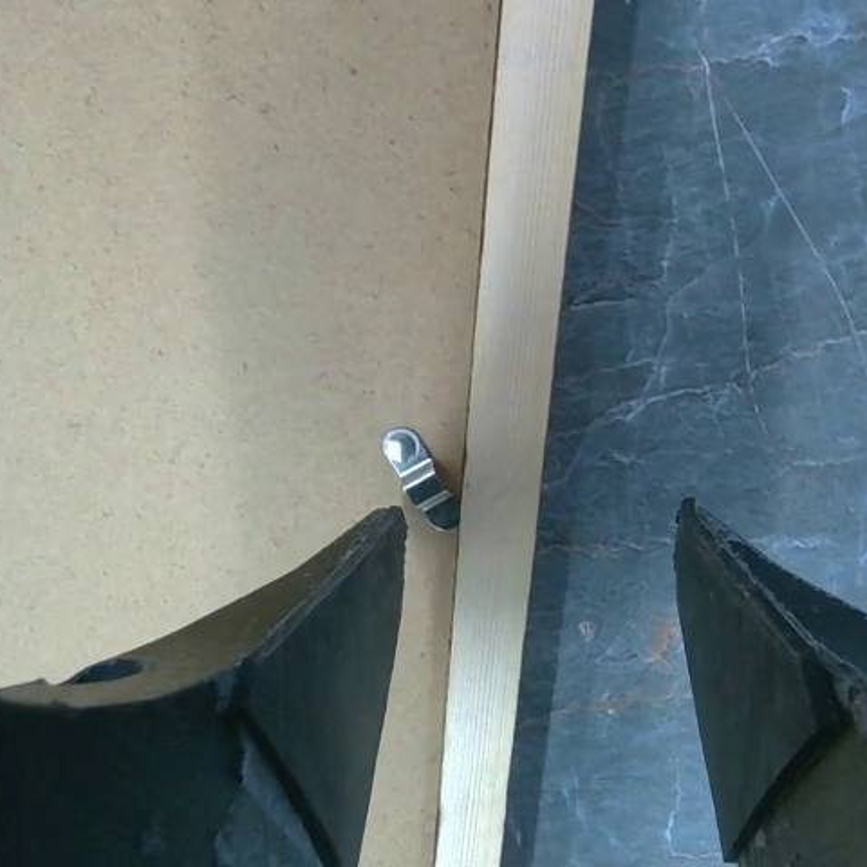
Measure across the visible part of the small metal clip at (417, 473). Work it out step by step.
True size: about 2.4 cm
Edges: (393, 430), (449, 529)
Apparent size = sqrt((449 - 393)^2 + (529 - 430)^2) = 114 px
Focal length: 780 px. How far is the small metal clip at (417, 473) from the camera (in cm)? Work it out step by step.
Depth = focal length * true size / apparent size = 780 * 2.4 / 114 = 16.4 cm
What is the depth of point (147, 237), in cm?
14.8
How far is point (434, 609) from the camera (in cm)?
17.4
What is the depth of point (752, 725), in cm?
9.3
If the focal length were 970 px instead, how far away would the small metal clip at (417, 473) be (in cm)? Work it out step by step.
Depth = focal length * true size / apparent size = 970 * 2.4 / 114 = 20.4 cm
